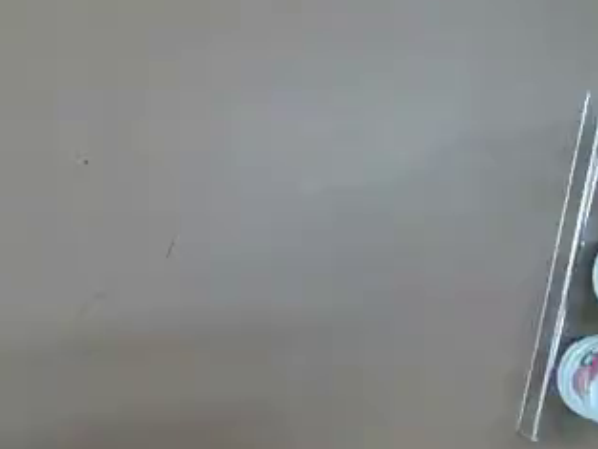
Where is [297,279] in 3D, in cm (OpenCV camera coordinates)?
(-0.2, 4.7, 61.6)

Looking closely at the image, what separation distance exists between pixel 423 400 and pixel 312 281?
0.14 metres

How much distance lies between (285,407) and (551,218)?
0.878ft

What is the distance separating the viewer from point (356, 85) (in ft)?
2.02

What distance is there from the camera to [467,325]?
620mm

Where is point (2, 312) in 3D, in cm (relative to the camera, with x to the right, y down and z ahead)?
(-25.2, 7.4, 60.7)

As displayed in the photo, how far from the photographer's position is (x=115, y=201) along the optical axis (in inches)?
24.03

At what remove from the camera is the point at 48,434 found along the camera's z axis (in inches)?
23.96

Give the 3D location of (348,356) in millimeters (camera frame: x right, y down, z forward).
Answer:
(41, 111, 617)

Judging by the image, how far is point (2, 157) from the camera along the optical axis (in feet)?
1.99

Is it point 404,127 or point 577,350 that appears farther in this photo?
point 404,127

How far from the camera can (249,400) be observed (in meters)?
0.61

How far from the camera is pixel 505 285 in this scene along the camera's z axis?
0.62 meters

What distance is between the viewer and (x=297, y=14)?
2.019ft

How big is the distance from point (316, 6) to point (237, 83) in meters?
0.09

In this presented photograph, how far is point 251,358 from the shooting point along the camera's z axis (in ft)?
2.02

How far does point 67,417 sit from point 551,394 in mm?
409

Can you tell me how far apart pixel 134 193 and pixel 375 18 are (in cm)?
24.0

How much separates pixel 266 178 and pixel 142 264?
0.12 m

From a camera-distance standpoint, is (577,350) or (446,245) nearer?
(577,350)

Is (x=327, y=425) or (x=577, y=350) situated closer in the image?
(x=577, y=350)
